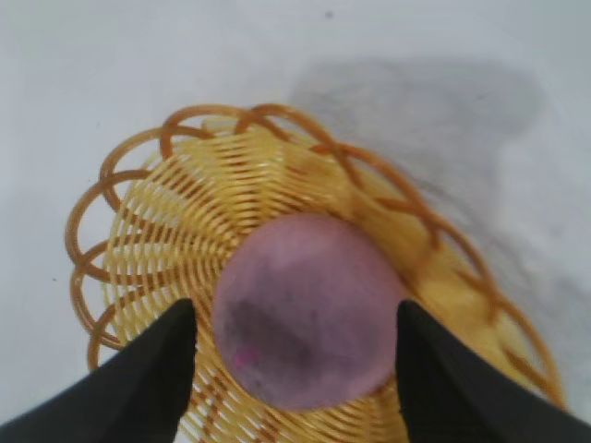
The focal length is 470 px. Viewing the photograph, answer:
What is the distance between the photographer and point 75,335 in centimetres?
22.2

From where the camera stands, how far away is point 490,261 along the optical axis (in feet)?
0.571

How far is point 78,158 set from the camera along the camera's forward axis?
8.34 inches

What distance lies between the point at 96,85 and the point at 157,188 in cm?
6.5

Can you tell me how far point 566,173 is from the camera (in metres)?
0.166

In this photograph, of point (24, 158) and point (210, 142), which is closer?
point (210, 142)

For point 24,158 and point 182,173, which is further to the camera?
point 24,158

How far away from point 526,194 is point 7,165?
0.223m

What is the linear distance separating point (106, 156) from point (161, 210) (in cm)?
4.8

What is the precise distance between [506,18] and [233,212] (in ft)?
0.391

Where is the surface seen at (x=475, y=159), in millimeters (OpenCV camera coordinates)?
(64, -19, 172)

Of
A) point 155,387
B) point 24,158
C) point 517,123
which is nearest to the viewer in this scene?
point 155,387

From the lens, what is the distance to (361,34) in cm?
17.7

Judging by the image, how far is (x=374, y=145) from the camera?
17.8 cm

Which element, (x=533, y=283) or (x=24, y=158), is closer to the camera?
(x=533, y=283)

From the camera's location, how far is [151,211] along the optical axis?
0.180 metres

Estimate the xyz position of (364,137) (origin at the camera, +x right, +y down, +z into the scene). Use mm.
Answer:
(25, -28, 179)

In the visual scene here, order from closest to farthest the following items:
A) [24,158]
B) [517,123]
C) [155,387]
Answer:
[155,387] < [517,123] < [24,158]

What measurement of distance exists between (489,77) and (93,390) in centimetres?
15.5

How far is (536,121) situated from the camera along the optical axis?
166 mm

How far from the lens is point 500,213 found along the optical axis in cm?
17.2

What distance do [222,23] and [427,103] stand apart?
86 mm

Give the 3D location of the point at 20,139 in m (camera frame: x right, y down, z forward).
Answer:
(-0.127, -0.033, 0.219)
